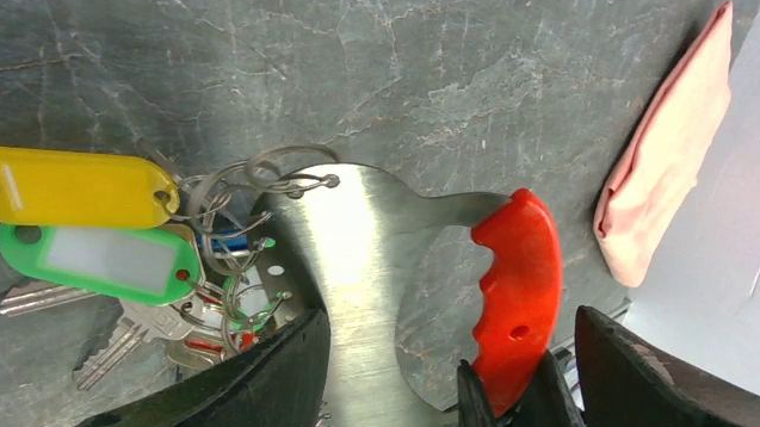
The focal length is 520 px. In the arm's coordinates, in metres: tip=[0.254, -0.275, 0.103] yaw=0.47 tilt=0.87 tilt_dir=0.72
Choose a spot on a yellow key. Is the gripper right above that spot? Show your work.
Yellow key: pixel (28, 186)
Spot straight below the gripper: (266, 198)
Offset right in the picture ≈ -0.065 m
Offset up in the picture ≈ 0.043 m
Picture right, in the arm's axes = (cos(yaw), sin(yaw)) = (cos(0.47), sin(0.47)) = (0.892, 0.453)
Picture up, in the arm's axes = (-sin(yaw), cos(yaw)) = (-0.453, 0.892)
Move = offset right × picture right + offset up × picture up = -0.065 × (0.892, 0.453) + 0.043 × (-0.453, 0.892) = (-0.077, 0.009) m
Target = tip + move = (0.254, -0.275) + (-0.077, 0.009) = (0.177, -0.266) m
Distance to move = √((-0.077)² + 0.009²) = 0.078 m
Lined up (within 0.02 m)? 0.078 ≥ 0.02, so no
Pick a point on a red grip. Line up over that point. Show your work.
Red grip: pixel (523, 279)
Spot straight below the gripper: (266, 198)
Offset right in the picture ≈ 0.024 m
Offset up in the picture ≈ 0.003 m
Picture right, in the arm's axes = (cos(yaw), sin(yaw)) = (cos(0.47), sin(0.47)) = (0.892, 0.453)
Picture up, in the arm's axes = (-sin(yaw), cos(yaw)) = (-0.453, 0.892)
Move = offset right × picture right + offset up × picture up = 0.024 × (0.892, 0.453) + 0.003 × (-0.453, 0.892) = (0.020, 0.014) m
Target = tip + move = (0.254, -0.275) + (0.020, 0.014) = (0.274, -0.261) m
Distance to move = √(0.020² + 0.014²) = 0.024 m
Already lined up (within 0.02 m)? 0.024 ≥ 0.02, so no
